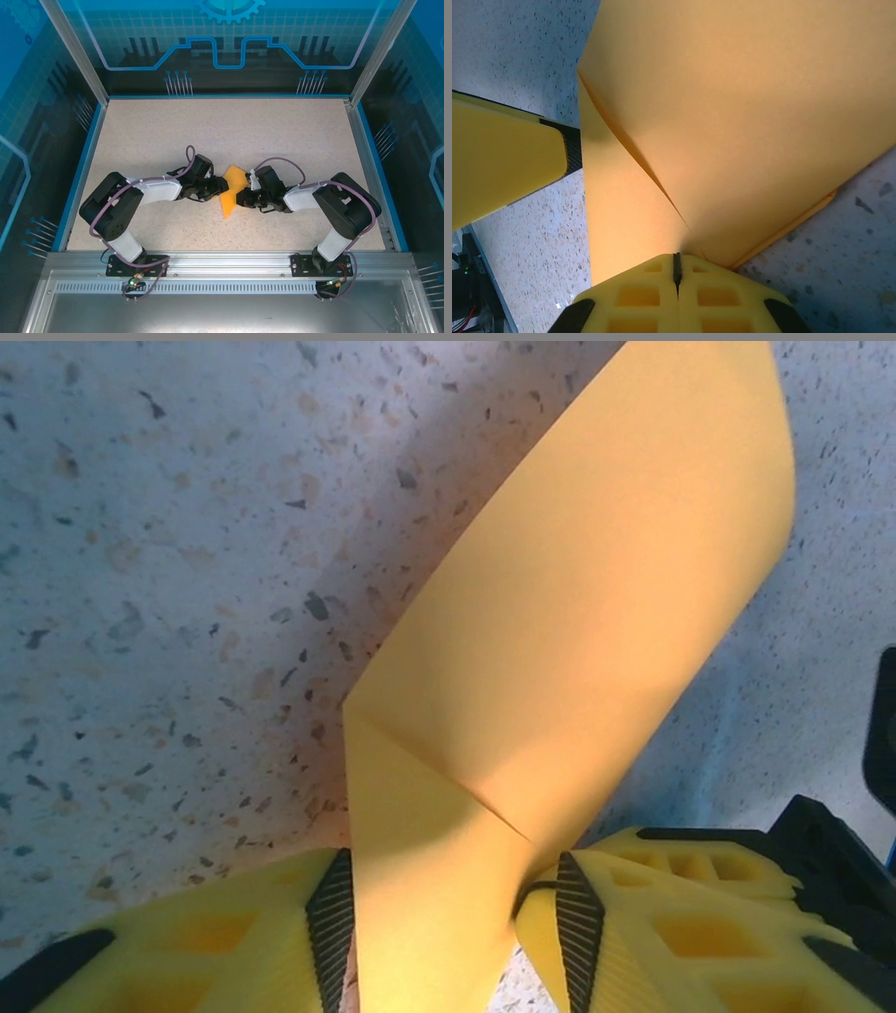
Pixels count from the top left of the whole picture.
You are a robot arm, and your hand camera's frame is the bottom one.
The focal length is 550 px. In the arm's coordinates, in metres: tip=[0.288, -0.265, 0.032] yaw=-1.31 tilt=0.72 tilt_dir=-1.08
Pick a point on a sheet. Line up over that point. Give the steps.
Sheet: pixel (589, 608)
Where the gripper would land: (399, 832)
Offset right in the picture ≈ 0.051 m
Offset up in the picture ≈ 0.038 m
Picture right, in the arm's axes = (cos(yaw), sin(yaw)) = (cos(-1.31), sin(-1.31)) = (0.258, -0.966)
Picture up, in the arm's axes = (-sin(yaw), cos(yaw)) = (0.966, 0.258)
Move = offset right × picture right + offset up × picture up = 0.051 × (0.258, -0.966) + 0.038 × (0.966, 0.258) = (0.050, -0.039) m
Goal = tip + move = (0.288, -0.265) + (0.050, -0.039) = (0.338, -0.304) m
Distance to move = √(0.050² + (-0.039)²) = 0.063 m
Already lined up (within 0.02 m)? 0.063 ≥ 0.02, so no
